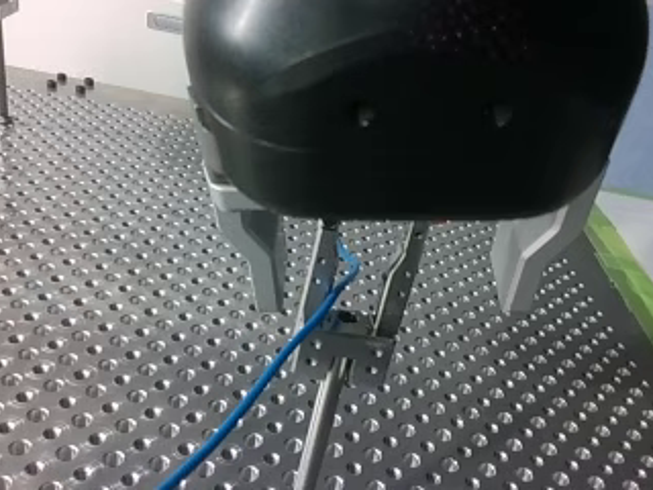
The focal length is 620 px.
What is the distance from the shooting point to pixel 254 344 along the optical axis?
0.365 meters

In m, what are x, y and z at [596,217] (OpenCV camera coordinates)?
(0.288, -0.029, 0.653)

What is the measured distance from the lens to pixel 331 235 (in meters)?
0.175

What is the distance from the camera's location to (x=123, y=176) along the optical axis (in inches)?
20.56

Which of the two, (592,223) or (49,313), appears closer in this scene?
(49,313)

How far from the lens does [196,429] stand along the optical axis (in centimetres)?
30.0

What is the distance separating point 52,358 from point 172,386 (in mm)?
64

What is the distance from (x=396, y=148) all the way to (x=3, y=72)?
1.887 ft

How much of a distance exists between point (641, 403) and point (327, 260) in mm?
302

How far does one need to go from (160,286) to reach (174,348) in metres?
0.061

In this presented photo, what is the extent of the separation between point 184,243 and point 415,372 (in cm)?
18.9

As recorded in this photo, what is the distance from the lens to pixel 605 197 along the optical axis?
729mm

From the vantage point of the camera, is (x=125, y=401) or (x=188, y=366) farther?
(x=188, y=366)

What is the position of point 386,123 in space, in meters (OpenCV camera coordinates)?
(0.008, -0.015, 0.079)

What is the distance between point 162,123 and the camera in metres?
0.642

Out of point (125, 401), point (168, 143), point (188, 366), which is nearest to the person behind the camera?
point (125, 401)

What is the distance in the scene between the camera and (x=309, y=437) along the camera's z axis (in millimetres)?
215

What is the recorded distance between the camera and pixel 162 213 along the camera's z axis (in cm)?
48.1

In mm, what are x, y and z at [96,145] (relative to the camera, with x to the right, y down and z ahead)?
(-205, -88, 566)

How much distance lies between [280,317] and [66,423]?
14.1 cm

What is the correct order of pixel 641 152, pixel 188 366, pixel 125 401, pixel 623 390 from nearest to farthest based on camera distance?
1. pixel 125 401
2. pixel 188 366
3. pixel 623 390
4. pixel 641 152

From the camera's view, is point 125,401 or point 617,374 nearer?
point 125,401

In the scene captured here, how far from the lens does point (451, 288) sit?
464 mm
